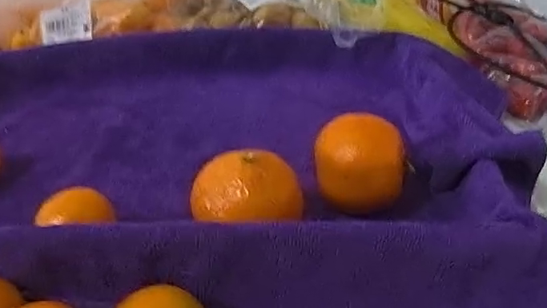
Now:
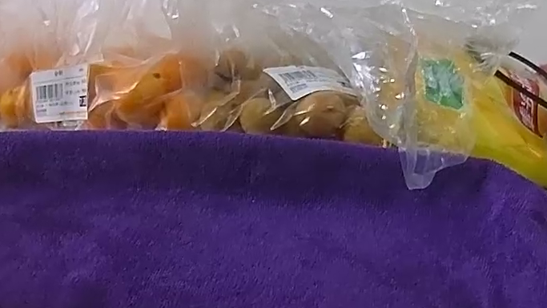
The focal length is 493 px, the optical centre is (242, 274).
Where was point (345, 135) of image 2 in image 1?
[292, 25]
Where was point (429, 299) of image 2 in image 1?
hidden
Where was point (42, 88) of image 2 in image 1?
[51, 23]
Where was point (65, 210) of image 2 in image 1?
[86, 95]
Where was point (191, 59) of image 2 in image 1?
out of view
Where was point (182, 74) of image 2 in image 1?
out of view
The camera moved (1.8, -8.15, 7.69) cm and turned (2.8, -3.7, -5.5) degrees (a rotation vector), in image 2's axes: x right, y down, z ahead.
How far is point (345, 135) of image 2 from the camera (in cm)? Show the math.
In image 1: (292, 25)
Lens distortion: too large to triangulate
Estimated depth: about 26.5 cm
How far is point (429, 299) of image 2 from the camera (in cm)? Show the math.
In image 1: hidden, so can't triangulate
Estimated depth: about 19.3 cm
